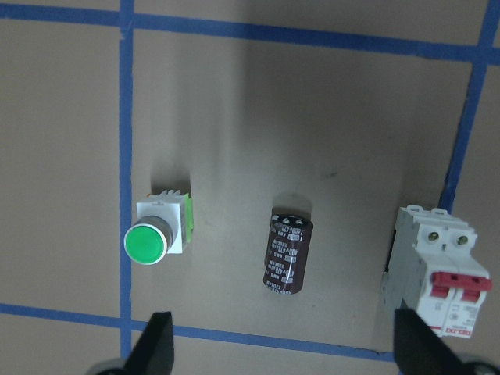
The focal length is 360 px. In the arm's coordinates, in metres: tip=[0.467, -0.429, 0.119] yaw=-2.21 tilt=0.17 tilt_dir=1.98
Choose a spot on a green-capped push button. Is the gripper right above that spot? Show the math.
Green-capped push button: pixel (144, 244)
Spot straight below the gripper: (281, 236)
Error right in the picture ≈ -0.085 m
Error up in the picture ≈ 0.007 m, ignoring height (the point only appears below the landing spot because of the viewpoint)
Picture right, in the arm's axes = (cos(yaw), sin(yaw)) = (cos(-2.21), sin(-2.21)) = (-0.597, -0.803)
Picture up, in the arm's axes = (-sin(yaw), cos(yaw)) = (0.803, -0.597)
Move = error right × picture right + error up × picture up = -0.085 × (-0.597, -0.803) + 0.007 × (0.803, -0.597) = (0.056, 0.064) m
Goal = tip + move = (0.467, -0.429) + (0.056, 0.064) = (0.523, -0.365) m
Distance to move = √(0.056² + 0.064²) = 0.085 m
Lined up (within 0.02 m)? 0.085 ≥ 0.02, so no
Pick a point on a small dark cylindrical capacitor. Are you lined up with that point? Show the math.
Small dark cylindrical capacitor: pixel (291, 230)
Spot straight below the gripper: (281, 236)
Error right in the picture ≈ 0.007 m
Error up in the picture ≈ 0.004 m
Picture right, in the arm's axes = (cos(yaw), sin(yaw)) = (cos(-2.21), sin(-2.21)) = (-0.597, -0.803)
Picture up, in the arm's axes = (-sin(yaw), cos(yaw)) = (0.803, -0.597)
Move = error right × picture right + error up × picture up = 0.007 × (-0.597, -0.803) + 0.004 × (0.803, -0.597) = (-0.001, -0.008) m
Goal = tip + move = (0.467, -0.429) + (-0.001, -0.008) = (0.466, -0.437) m
Distance to move = √((-0.001)² + (-0.008)²) = 0.008 m
Lined up (within 0.02 m)? 0.008 < 0.02, so yes
